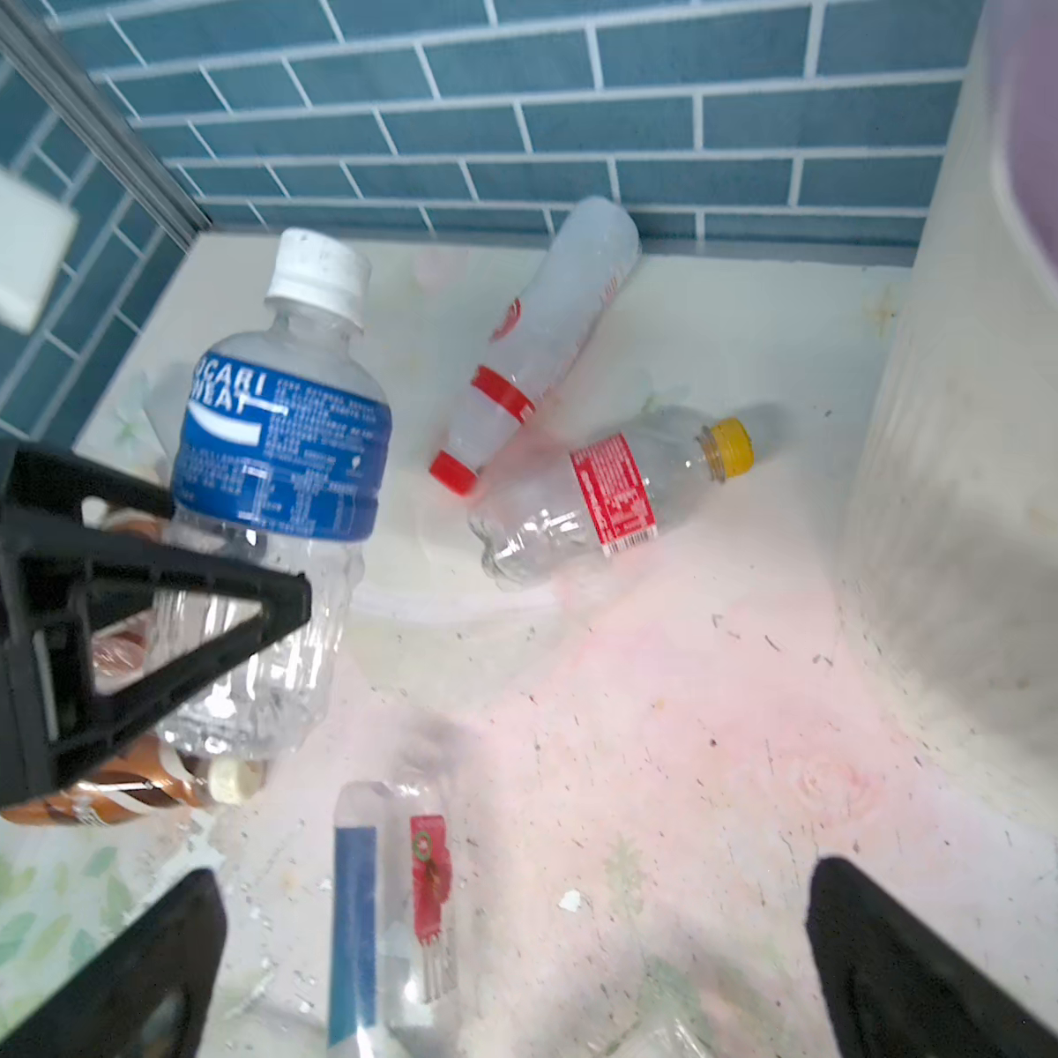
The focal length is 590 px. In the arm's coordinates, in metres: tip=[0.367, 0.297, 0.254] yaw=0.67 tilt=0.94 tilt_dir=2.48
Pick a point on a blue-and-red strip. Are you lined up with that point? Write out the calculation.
Blue-and-red strip: pixel (383, 879)
Spot straight below the gripper: (650, 862)
Gap right in the picture: about -0.134 m
Gap up in the picture: about -0.008 m
Picture right, in the arm's axes = (cos(yaw), sin(yaw)) = (cos(0.67), sin(0.67)) = (0.784, 0.621)
Picture up, in the arm's axes = (-sin(yaw), cos(yaw)) = (-0.621, 0.784)
Move = gap right * picture right + gap up * picture up = -0.134 * (0.784, 0.621) + (-0.008) * (-0.621, 0.784) = (-0.100, -0.089) m
Target = tip + move = (0.367, 0.297) + (-0.100, -0.089) = (0.267, 0.208) m
Length of the move = sqrt((-0.100)^2 + (-0.089)^2) = 0.134 m
Lined up (within 0.02 m)? 0.134 >= 0.02, so no
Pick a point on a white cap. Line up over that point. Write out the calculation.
White cap: pixel (319, 279)
Spot straight below the gripper: (650, 862)
Gap right in the picture: about -0.074 m
Gap up in the picture: about 0.169 m
Picture right, in the arm's axes = (cos(yaw), sin(yaw)) = (cos(0.67), sin(0.67)) = (0.784, 0.621)
Picture up, in the arm's axes = (-sin(yaw), cos(yaw)) = (-0.621, 0.784)
Move = gap right * picture right + gap up * picture up = -0.074 * (0.784, 0.621) + 0.169 * (-0.621, 0.784) = (-0.163, 0.087) m
Target = tip + move = (0.367, 0.297) + (-0.163, 0.087) = (0.204, 0.384) m
Length of the move = sqrt((-0.163)^2 + 0.087^2) = 0.185 m
Lined up already (within 0.02 m)? 0.185 >= 0.02, so no
